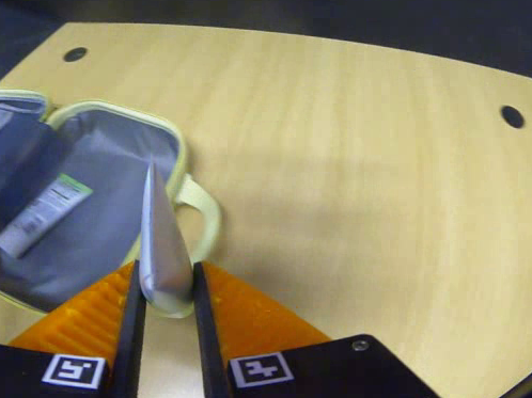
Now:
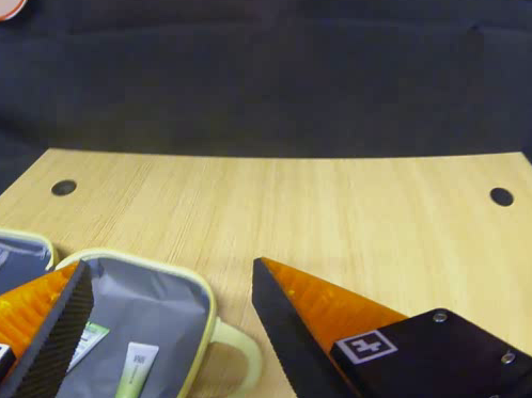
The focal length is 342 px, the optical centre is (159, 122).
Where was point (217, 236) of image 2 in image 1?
[210, 99]
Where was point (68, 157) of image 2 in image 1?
[84, 28]
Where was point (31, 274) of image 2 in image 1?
[32, 128]
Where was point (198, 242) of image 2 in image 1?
[190, 103]
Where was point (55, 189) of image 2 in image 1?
[67, 56]
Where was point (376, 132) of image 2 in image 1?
[380, 19]
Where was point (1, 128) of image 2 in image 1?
[21, 7]
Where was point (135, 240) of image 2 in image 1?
[131, 99]
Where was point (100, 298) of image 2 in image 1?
[86, 153]
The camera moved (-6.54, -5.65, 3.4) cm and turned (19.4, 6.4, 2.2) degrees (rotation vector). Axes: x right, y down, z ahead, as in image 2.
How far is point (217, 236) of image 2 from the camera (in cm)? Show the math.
Same point in image 1: (210, 99)
Lens distortion: too large to triangulate
Estimated depth ≈ 48.7 cm
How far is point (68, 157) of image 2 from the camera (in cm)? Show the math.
Same point in image 1: (84, 28)
Lens distortion: too large to triangulate
Estimated depth ≈ 74.7 cm
